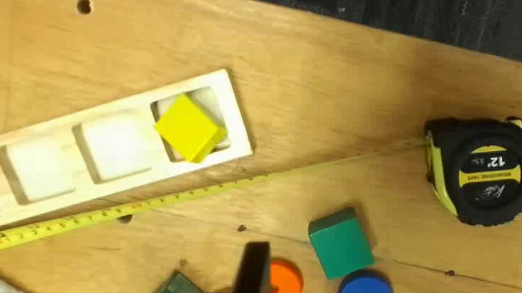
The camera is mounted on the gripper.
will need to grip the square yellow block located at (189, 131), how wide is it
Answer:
0.034 metres
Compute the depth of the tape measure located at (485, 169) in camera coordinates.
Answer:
0.300 metres
